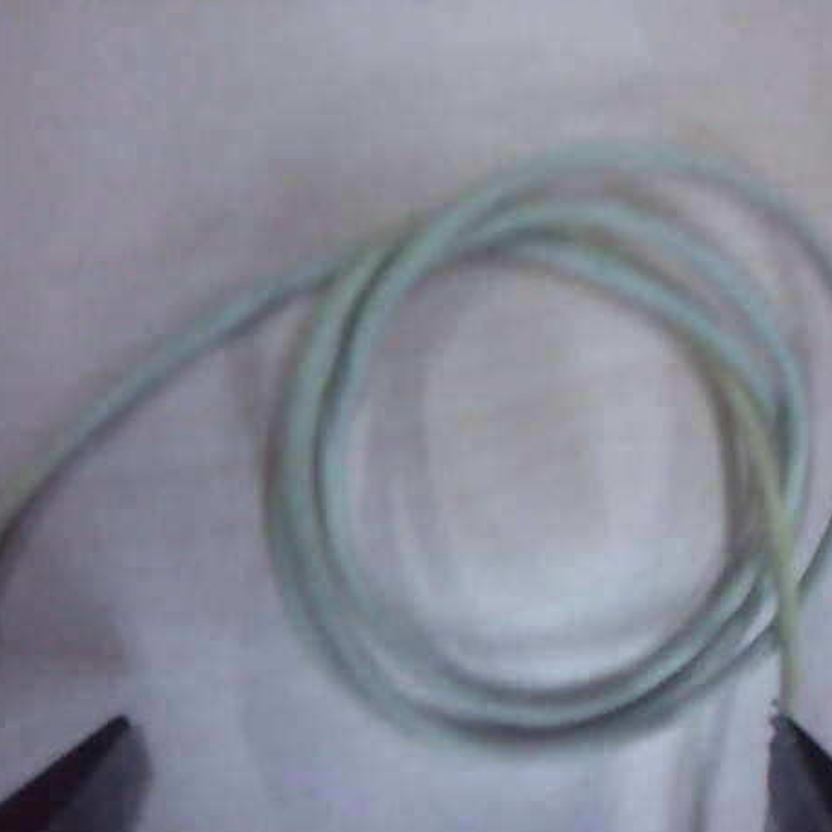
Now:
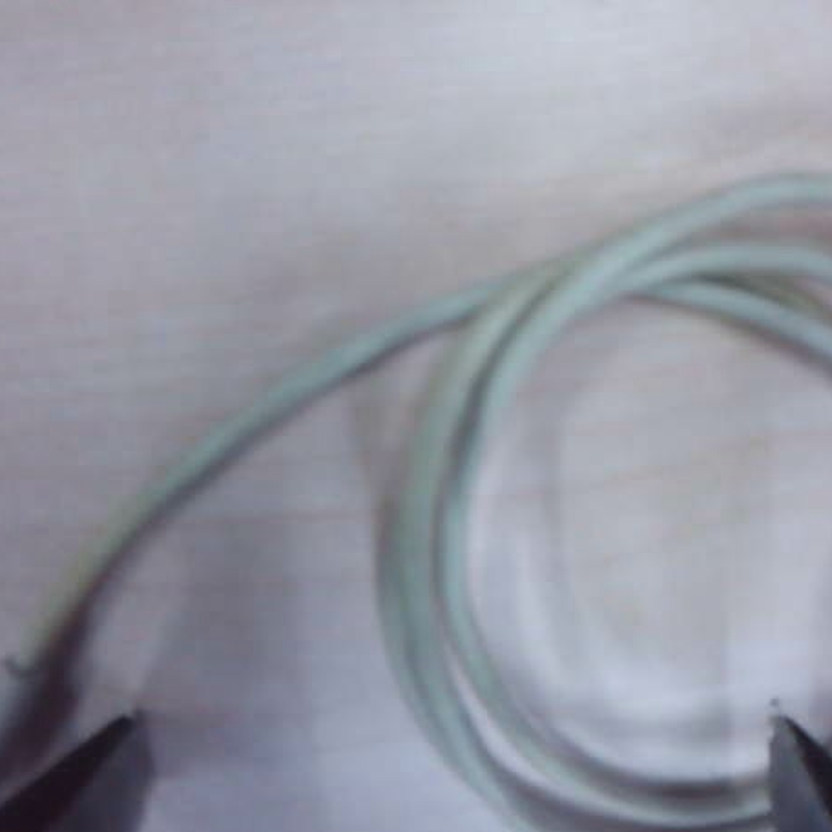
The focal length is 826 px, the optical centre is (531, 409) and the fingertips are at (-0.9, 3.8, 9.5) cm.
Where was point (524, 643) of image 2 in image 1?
[404, 575]
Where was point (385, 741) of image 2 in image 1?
[282, 672]
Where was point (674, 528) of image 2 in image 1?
[525, 461]
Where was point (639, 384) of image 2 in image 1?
[485, 332]
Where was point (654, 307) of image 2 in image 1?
[492, 263]
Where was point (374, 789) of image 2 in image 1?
[275, 716]
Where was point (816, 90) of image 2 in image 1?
[615, 73]
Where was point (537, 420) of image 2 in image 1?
[400, 370]
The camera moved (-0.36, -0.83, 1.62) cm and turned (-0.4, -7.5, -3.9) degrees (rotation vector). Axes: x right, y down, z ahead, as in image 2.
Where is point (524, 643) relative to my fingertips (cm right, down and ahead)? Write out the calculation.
Match in image 1: (404, 575)
Lens distortion: small
Without the rotation = (404, 575) rotated by (0.4, 7.5, 3.9) degrees = (503, 562)
Parallax in y = 562 - 643 = -81 px
Pixels from centre = 562 - 409 = 153 px
Depth = (focal length · move down - pixels from centre · move ahead) / parallax = (826 · (-0.83) - 153 · 1.62) / (-81) = (-685.58 - 247.86) / (-81) = -933.44 / (-81) = 11.5 cm
Right of the camera = (x - centre x) · depth / focal length = (524 - 531) · 11.5 / 826 = -0.1 cm
Down from the camera = (y - centre y) · depth / focal length = (643 - 409) · 11.5 / 826 = 3.3 cm
From the fingertips = (right, down, depth) - fingertips = (-0.1, 3.3, 11.5) - (-0.9, 3.8, 9.5) = (0.8, -0.5, 2.0) cm
If I closed now, would that point be between the fingertips? no
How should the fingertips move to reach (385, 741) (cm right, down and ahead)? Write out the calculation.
Match in image 1: (282, 672)
Lens distortion: small
Without the rotation = (282, 672) rotated by (0.4, 7.5, 3.9) degrees = (380, 644)
Parallax in y = 644 - 741 = -97 px
Pixels from centre = 644 - 409 = 235 px
Depth = (focal length · move down - pixels from centre · move ahead) / parallax = (826 · (-0.83) - 235 · 1.62) / (-97) = (-685.58 - 380.7) / (-97) = -1066.28 / (-97) = 11.0 cm
Right of the camera = (x - centre x) · depth / focal length = (385 - 531) · 11.0 / 826 = -1.9 cm
Down from the camera = (y - centre y) · depth / focal length = (741 - 409) · 11.0 / 826 = 4.4 cm
From the fingertips = (right, down, depth) - fingertips = (-1.9, 4.4, 11.0) - (-0.9, 3.8, 9.5) = (-1.0, 0.6, 1.5) cm
If I closed now, would that point be between the fingertips? maybe
